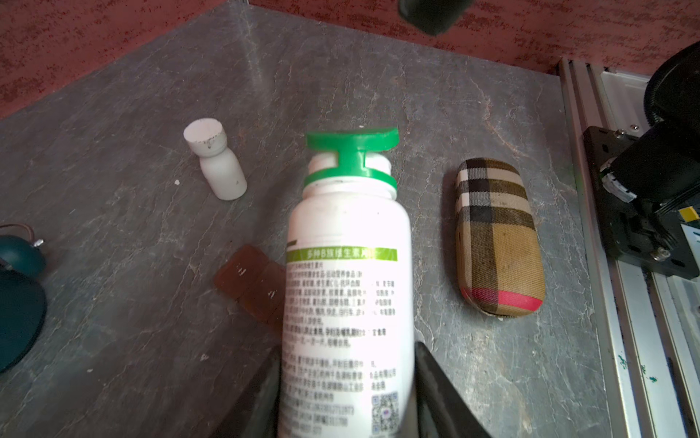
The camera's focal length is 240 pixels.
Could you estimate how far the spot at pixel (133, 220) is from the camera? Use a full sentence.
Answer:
The distance between the lens and the spot at pixel (133, 220) is 24.8 centimeters.
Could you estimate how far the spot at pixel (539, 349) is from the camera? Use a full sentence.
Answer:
The distance between the lens and the spot at pixel (539, 349) is 19.6 centimeters.
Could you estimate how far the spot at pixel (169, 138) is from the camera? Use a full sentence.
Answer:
The distance between the lens and the spot at pixel (169, 138) is 31.4 centimeters.
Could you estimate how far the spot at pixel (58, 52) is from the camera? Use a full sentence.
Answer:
The distance between the lens and the spot at pixel (58, 52) is 36.9 centimeters.
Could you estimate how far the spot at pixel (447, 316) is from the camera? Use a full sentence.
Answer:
The distance between the lens and the spot at pixel (447, 316) is 20.7 centimeters.
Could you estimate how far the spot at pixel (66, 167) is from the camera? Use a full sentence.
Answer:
The distance between the lens and the spot at pixel (66, 167) is 28.2 centimeters.
